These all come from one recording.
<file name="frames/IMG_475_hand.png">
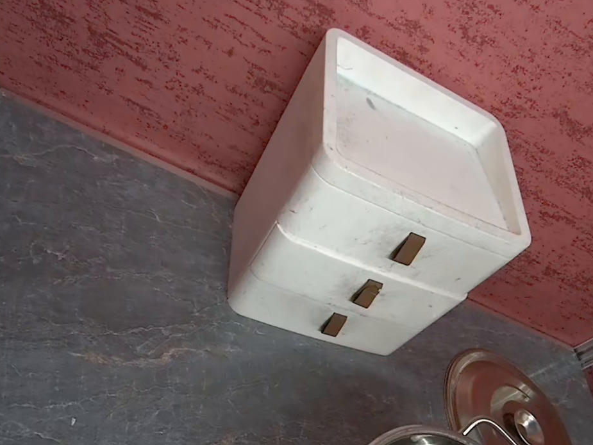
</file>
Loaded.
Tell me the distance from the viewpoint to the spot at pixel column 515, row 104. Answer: 23.5 inches
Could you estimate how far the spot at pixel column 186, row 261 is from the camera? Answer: 22.3 inches
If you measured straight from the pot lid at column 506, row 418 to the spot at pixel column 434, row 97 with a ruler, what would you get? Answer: 18.2 inches
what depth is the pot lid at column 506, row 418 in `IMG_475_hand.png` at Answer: 25.7 inches
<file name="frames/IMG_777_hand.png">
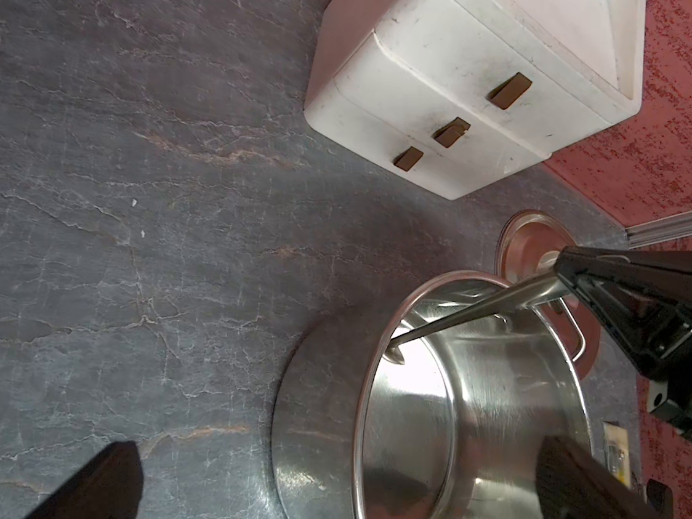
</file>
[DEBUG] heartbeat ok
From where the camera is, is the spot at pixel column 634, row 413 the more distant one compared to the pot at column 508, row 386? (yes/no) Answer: yes
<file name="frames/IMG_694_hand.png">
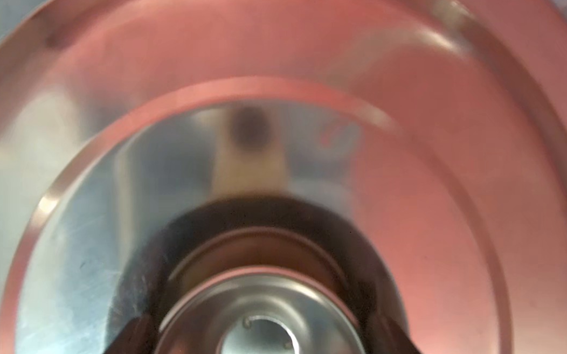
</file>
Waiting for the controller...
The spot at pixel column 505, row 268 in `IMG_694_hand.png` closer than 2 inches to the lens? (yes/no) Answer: no
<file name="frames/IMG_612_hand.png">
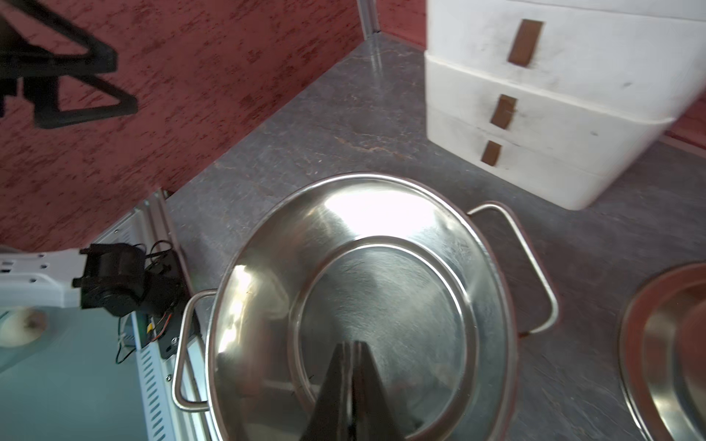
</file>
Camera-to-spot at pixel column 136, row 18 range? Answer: 17.8 inches
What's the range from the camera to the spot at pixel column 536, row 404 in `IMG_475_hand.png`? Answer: 27.9 inches
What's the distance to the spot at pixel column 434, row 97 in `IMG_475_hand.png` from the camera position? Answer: 22.1 inches
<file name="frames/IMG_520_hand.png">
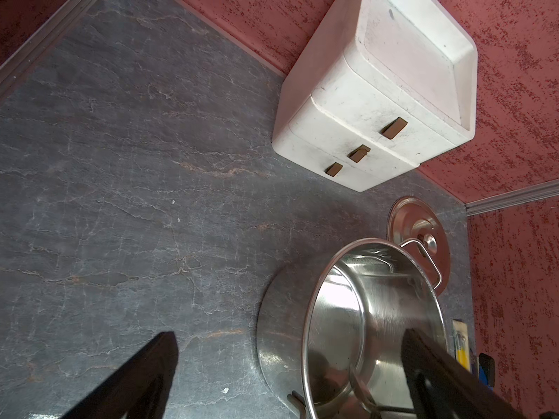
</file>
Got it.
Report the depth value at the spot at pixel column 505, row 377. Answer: 24.6 inches
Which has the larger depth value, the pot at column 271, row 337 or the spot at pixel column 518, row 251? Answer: the spot at pixel column 518, row 251
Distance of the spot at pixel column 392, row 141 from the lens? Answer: 15.9 inches
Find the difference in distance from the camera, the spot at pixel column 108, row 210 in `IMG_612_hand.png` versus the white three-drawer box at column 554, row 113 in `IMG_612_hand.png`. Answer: 12.9 inches
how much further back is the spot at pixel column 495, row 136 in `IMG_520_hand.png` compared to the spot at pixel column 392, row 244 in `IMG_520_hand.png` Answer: 9.1 inches
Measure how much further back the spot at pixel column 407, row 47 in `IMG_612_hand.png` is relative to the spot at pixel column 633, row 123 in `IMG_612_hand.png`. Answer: 15.8 inches
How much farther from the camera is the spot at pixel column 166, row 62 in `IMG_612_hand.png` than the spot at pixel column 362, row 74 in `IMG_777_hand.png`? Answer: 3.9 inches
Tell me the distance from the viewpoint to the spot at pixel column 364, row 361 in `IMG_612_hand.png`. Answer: 3.2 inches
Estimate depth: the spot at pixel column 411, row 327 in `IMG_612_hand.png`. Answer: 13.4 inches
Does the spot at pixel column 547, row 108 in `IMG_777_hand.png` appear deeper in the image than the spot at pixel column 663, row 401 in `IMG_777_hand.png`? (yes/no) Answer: yes
